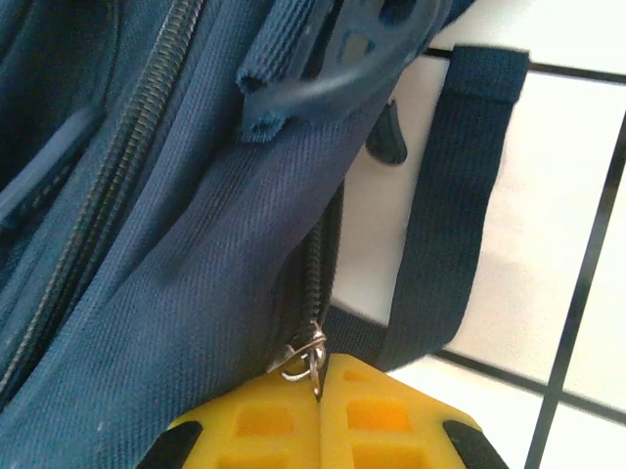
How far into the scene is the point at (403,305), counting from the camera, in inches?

5.1 inches

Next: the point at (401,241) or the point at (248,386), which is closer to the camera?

the point at (248,386)

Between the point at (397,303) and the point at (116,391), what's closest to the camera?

the point at (116,391)

